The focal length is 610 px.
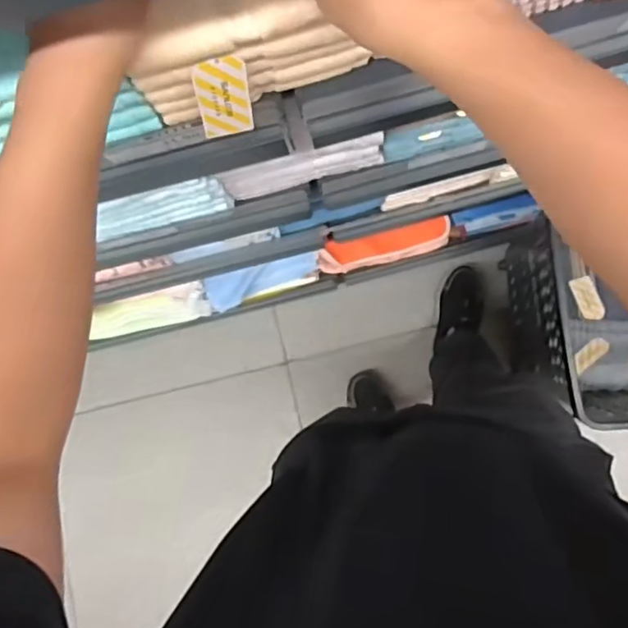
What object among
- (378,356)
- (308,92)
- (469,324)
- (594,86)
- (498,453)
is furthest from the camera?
(378,356)

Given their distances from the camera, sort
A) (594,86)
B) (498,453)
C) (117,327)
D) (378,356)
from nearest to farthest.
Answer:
(594,86), (498,453), (117,327), (378,356)

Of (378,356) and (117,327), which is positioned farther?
(378,356)

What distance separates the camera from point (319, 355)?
1.608 meters

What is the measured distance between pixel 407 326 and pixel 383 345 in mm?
80

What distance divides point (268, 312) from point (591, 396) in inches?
31.09

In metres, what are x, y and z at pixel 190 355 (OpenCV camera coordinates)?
(-0.334, 0.105, 1.653)

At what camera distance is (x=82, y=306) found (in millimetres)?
363

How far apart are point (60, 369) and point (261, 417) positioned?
1.283 metres

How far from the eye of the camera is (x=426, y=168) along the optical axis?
2.618ft

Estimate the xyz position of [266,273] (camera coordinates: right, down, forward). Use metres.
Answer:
(-0.103, -0.091, 1.308)

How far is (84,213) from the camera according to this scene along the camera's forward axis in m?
0.356

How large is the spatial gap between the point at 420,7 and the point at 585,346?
41.22 inches

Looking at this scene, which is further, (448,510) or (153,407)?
(153,407)

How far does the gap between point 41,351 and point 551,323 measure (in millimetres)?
951

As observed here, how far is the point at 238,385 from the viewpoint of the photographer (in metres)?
1.628

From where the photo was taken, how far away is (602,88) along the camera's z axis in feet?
0.889

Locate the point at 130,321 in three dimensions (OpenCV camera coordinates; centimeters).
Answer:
(-38.8, 1.1, 128.7)

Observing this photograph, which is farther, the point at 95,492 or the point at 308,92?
the point at 95,492

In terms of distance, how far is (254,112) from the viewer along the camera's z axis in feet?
1.608

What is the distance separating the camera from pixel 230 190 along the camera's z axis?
73.5 centimetres

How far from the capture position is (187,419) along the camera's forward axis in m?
1.639

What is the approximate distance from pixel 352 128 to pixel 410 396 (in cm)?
115.1
